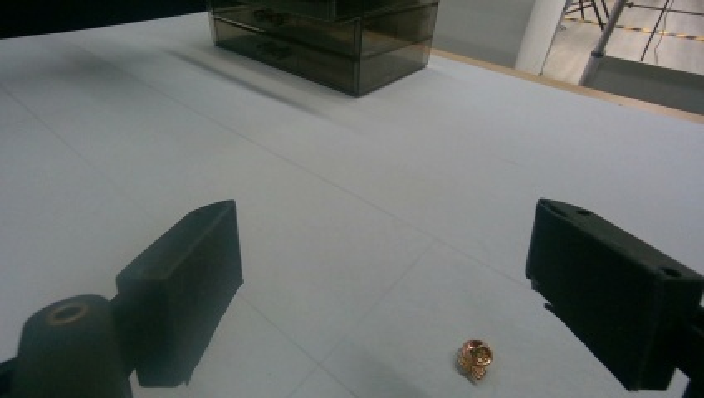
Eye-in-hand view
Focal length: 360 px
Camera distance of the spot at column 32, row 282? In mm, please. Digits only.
163
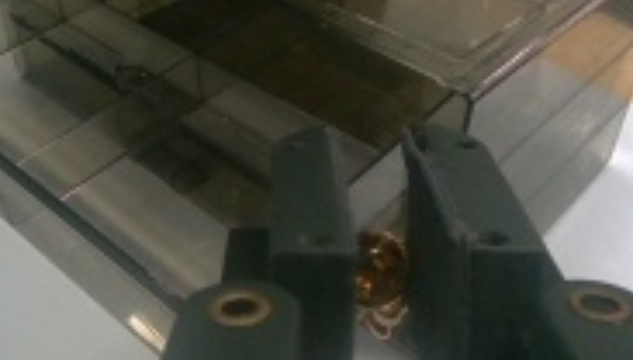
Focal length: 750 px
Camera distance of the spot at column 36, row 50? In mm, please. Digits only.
311
